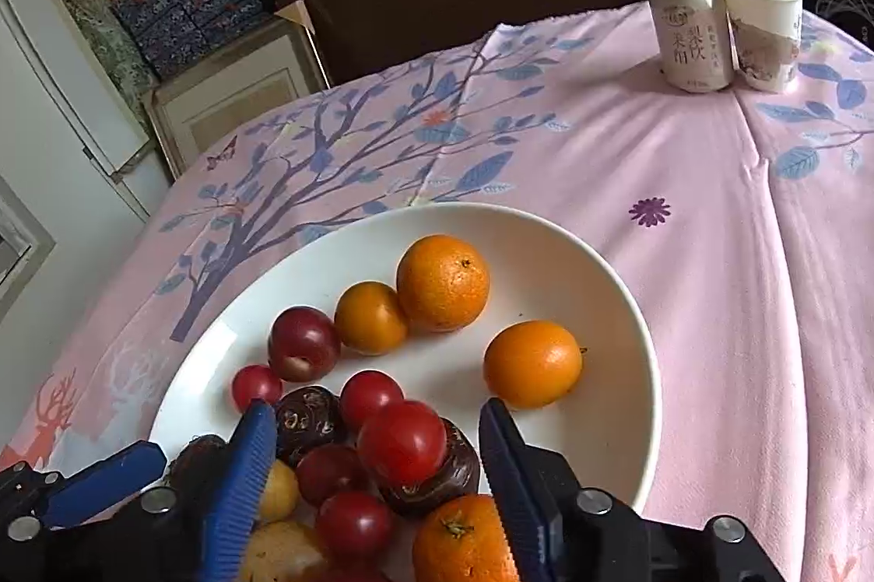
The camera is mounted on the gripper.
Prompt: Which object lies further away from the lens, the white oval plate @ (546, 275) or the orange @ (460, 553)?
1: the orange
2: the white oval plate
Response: 2

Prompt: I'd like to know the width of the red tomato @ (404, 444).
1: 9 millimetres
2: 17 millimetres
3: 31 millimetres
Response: 3

